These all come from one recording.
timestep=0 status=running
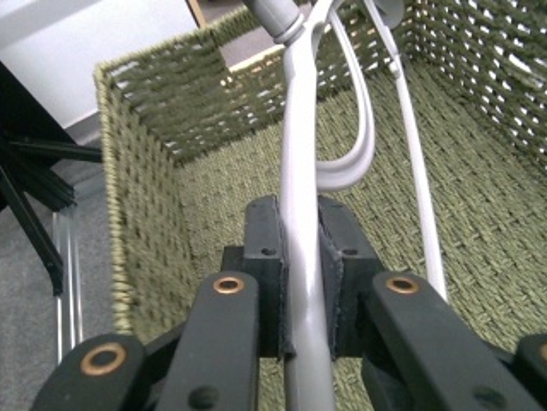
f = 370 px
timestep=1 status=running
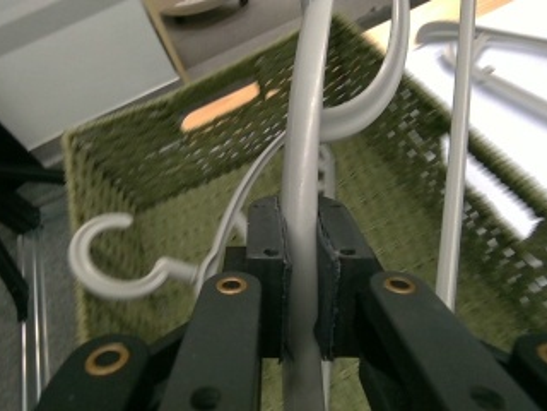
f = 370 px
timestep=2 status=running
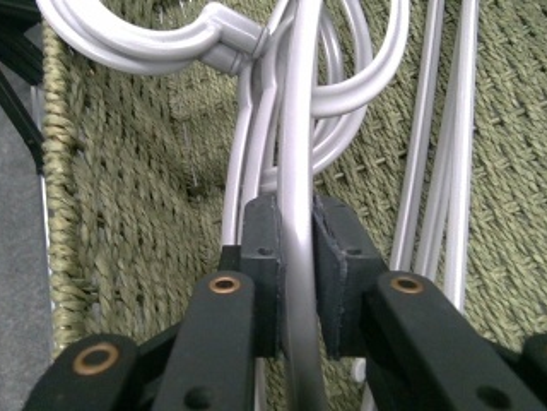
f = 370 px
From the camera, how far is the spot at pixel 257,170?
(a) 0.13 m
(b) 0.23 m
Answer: a
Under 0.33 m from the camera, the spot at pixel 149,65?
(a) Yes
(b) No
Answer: a
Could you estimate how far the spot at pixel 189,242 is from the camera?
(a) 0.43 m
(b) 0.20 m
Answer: b
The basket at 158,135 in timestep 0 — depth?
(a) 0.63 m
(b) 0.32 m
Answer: b
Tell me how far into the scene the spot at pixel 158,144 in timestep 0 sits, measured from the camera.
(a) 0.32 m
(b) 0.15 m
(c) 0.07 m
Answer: a
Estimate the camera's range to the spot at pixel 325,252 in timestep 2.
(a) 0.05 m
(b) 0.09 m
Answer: b
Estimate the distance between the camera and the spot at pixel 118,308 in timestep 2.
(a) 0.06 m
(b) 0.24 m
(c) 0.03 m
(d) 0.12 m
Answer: d
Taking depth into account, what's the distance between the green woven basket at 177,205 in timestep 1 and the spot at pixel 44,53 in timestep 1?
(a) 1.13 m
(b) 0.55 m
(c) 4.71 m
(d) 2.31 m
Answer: a
